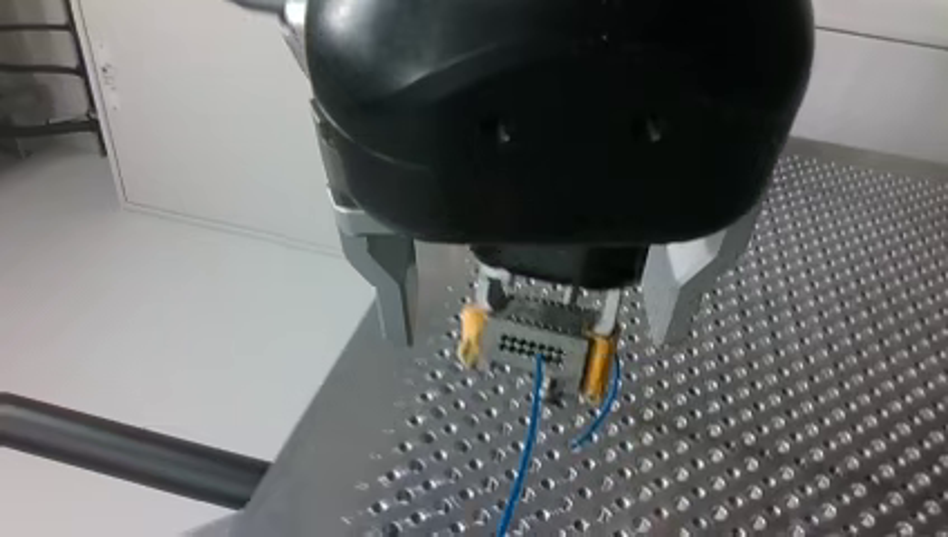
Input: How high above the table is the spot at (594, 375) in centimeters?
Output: 10.8 centimetres
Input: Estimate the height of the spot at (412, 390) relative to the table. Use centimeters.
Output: 0.0 centimetres
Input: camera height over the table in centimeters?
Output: 29.6 centimetres
